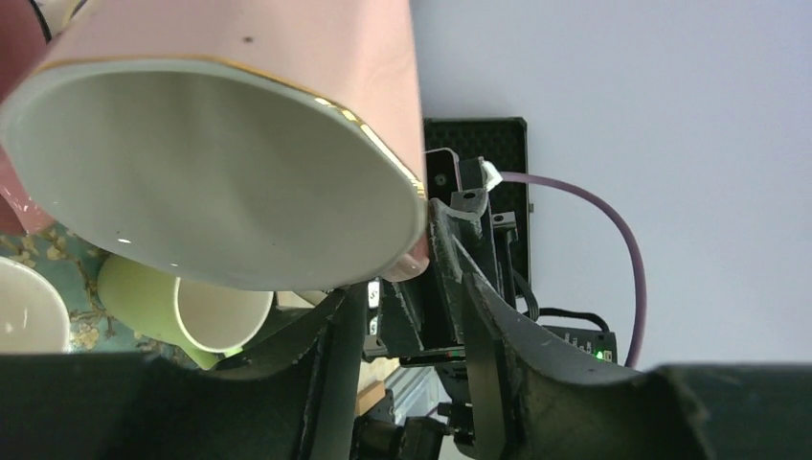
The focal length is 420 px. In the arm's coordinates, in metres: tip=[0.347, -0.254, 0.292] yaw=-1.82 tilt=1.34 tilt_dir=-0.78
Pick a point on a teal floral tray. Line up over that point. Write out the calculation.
Teal floral tray: pixel (66, 259)
Going straight down, the gripper lands at: (402, 283)
Gap right in the picture ≈ 0.017 m, after correcting for the viewing angle (in raw pixels, the point is left of the landing spot)
Gap up in the picture ≈ 0.015 m
Picture right, in the arm's axes = (cos(yaw), sin(yaw)) = (cos(-1.82), sin(-1.82)) = (-0.247, -0.969)
Picture up, in the arm's axes = (-sin(yaw), cos(yaw)) = (0.969, -0.247)
Move = gap right * picture right + gap up * picture up = 0.017 * (-0.247, -0.969) + 0.015 * (0.969, -0.247) = (0.010, -0.020) m
Goal = tip + move = (0.347, -0.254) + (0.010, -0.020) = (0.357, -0.274) m
Length of the move = sqrt(0.010^2 + (-0.020)^2) = 0.022 m
Lined up before moving (within 0.02 m)? 0.022 >= 0.02, so no
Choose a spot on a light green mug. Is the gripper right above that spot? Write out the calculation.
Light green mug: pixel (201, 316)
Going straight down, the gripper lands at: (402, 283)
Gap right in the picture ≈ 0.075 m, after correcting for the viewing angle (in raw pixels, the point is left of the landing spot)
Gap up in the picture ≈ -0.025 m
Picture right, in the arm's axes = (cos(yaw), sin(yaw)) = (cos(-1.82), sin(-1.82)) = (-0.247, -0.969)
Picture up, in the arm's axes = (-sin(yaw), cos(yaw)) = (0.969, -0.247)
Move = gap right * picture right + gap up * picture up = 0.075 * (-0.247, -0.969) + (-0.025) * (0.969, -0.247) = (-0.043, -0.066) m
Goal = tip + move = (0.347, -0.254) + (-0.043, -0.066) = (0.304, -0.320) m
Length of the move = sqrt((-0.043)^2 + (-0.066)^2) = 0.079 m
Lined up (within 0.02 m)? 0.079 >= 0.02, so no
